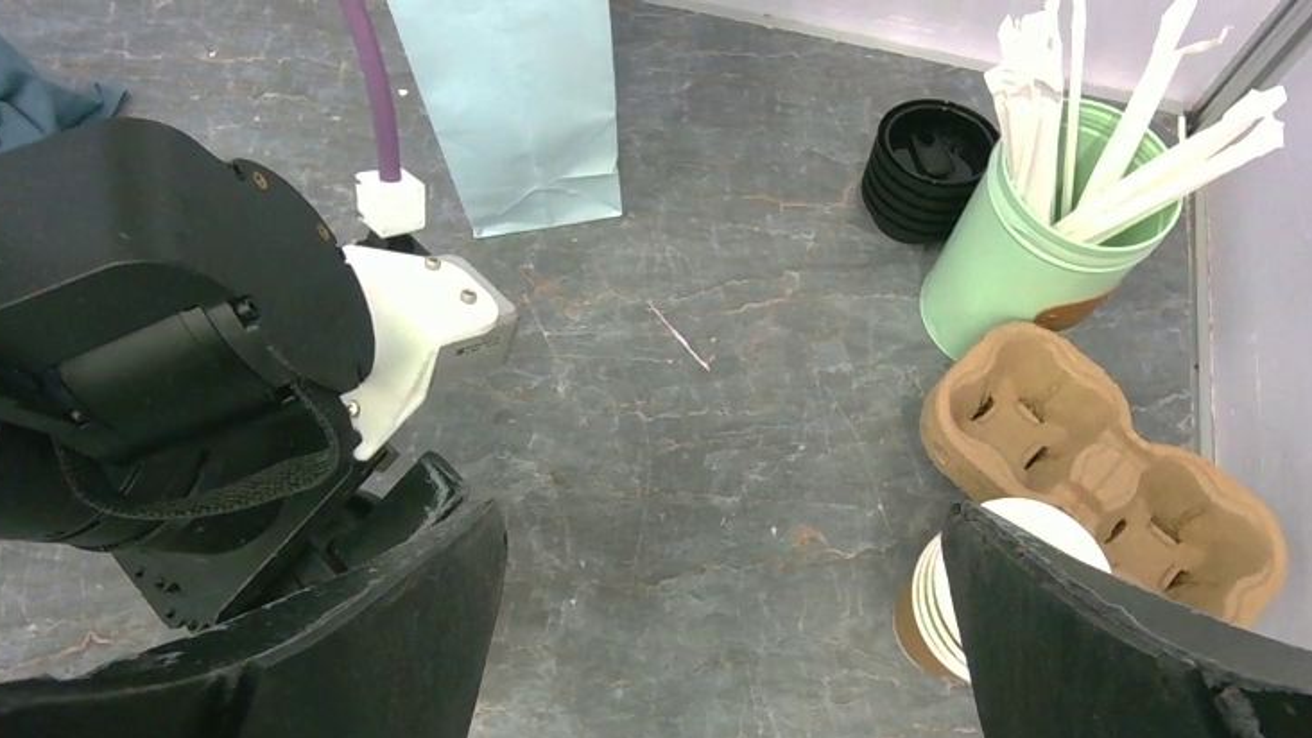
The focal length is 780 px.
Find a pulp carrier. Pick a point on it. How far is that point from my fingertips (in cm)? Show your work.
Where the fingertips would meet: at (722, 520), depth ≈ 15.0 cm
Pulp carrier: at (1094, 450), depth ≈ 45.2 cm
Forward = object depth − fingertip depth = 45.2 − 15.0 = 30.2 cm
Right of the fingertips ≈ 21.4 cm
Down from the fingertips ≈ -0.6 cm
Distance = √(forward² + right² + down²) = √(30.2² + 21.4² + (-0.6)²) = 37.0 cm
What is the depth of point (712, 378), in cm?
53.9
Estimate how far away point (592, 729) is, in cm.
45.3
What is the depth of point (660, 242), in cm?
57.7
